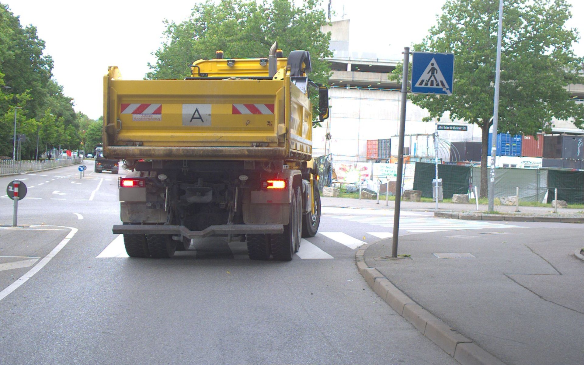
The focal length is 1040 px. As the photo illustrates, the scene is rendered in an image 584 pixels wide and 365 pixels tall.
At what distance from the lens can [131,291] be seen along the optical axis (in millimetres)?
11615

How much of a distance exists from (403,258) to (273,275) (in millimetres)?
2421

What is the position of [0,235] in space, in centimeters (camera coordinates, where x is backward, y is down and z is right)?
(-1901, 103, -528)

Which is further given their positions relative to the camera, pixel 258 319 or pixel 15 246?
pixel 15 246

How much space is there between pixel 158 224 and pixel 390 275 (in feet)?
12.9

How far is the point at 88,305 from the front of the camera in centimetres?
1044

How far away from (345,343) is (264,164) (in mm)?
6196

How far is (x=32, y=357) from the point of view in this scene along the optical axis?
7.79 meters

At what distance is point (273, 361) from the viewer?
7717 millimetres

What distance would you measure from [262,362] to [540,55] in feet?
134

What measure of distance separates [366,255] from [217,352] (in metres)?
8.11

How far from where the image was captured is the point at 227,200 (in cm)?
1450

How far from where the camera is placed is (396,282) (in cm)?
1154

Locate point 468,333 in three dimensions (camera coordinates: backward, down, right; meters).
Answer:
(-8.22, 1.22, 1.41)

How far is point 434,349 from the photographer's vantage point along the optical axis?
8175 millimetres

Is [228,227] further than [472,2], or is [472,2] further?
[472,2]

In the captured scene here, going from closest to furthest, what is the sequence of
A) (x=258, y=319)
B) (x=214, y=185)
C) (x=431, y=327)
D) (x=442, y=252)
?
(x=431, y=327) < (x=258, y=319) < (x=214, y=185) < (x=442, y=252)

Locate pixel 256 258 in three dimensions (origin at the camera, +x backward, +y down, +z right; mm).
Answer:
(-15451, 1177, -494)

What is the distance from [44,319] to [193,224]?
556cm

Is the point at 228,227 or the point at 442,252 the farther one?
the point at 442,252

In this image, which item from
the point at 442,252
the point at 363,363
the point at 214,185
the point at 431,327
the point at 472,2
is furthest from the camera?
the point at 472,2

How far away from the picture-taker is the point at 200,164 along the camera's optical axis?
47.5 feet

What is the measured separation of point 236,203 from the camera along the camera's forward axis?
1437cm
